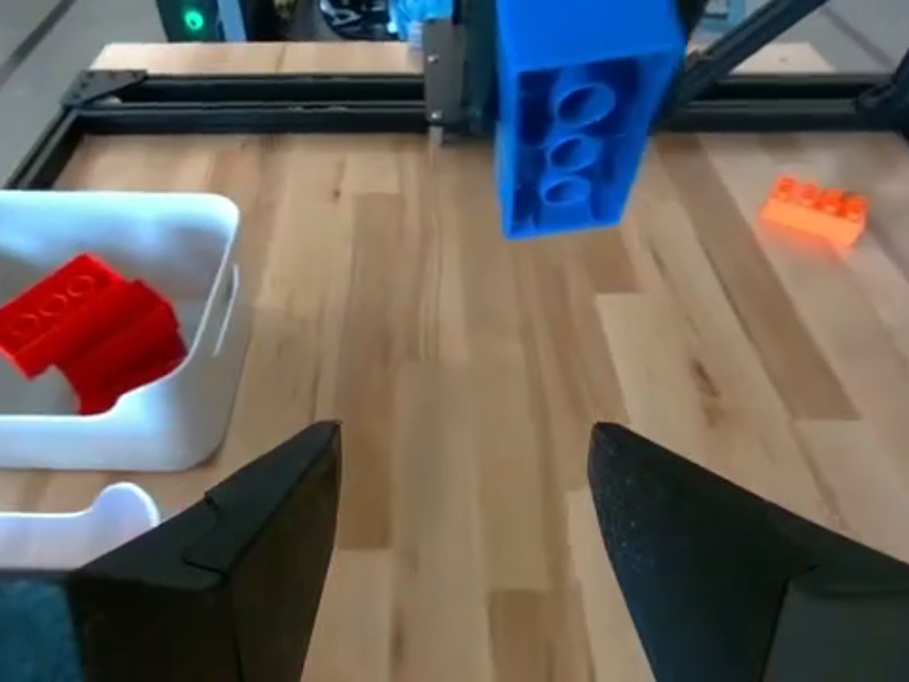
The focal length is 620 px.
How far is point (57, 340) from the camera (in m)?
0.298
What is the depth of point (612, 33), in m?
0.113
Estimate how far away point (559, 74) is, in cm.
12.0
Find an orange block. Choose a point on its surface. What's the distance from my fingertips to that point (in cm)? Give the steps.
Where the fingertips would meet: pixel (475, 454), depth ≈ 11.0 cm
Orange block: pixel (807, 209), depth ≈ 44.1 cm
Forward = object depth - fingertip depth = 44.1 - 11.0 = 33.1 cm
Right of the fingertips ≈ 27.2 cm
Down from the fingertips ≈ -11.9 cm
Distance = √(forward² + right² + down²) = √(33.1² + 27.2² + (-11.9)²) = 44.5 cm
